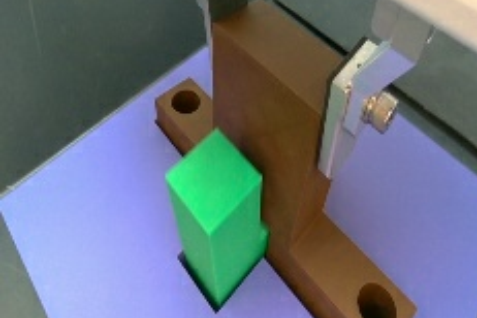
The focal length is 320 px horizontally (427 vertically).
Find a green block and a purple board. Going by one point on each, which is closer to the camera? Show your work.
Green block: at (215, 193), depth ≈ 13.4 cm
Purple board: at (93, 230), depth ≈ 18.4 cm
Depths: 13.4 < 18.4
Closer to the camera: green block
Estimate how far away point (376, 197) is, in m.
0.201
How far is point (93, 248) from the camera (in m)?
0.179
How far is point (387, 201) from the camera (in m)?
0.200
